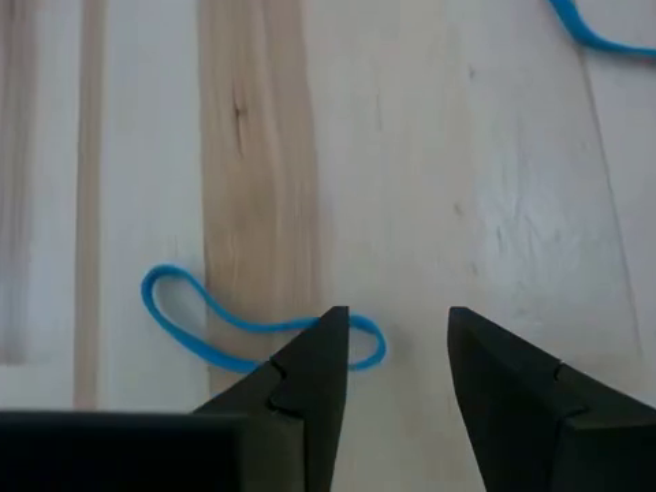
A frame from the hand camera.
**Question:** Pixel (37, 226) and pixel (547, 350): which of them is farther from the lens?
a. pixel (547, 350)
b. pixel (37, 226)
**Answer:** b.

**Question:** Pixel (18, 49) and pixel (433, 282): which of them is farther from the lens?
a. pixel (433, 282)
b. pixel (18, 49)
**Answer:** b.

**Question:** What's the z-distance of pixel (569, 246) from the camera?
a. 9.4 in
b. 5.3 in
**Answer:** b.

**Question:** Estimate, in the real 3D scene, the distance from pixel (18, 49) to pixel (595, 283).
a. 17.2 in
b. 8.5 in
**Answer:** b.

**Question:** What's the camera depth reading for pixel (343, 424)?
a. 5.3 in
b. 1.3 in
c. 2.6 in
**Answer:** a.

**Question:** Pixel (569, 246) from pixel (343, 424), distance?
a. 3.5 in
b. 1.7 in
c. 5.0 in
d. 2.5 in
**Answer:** a.

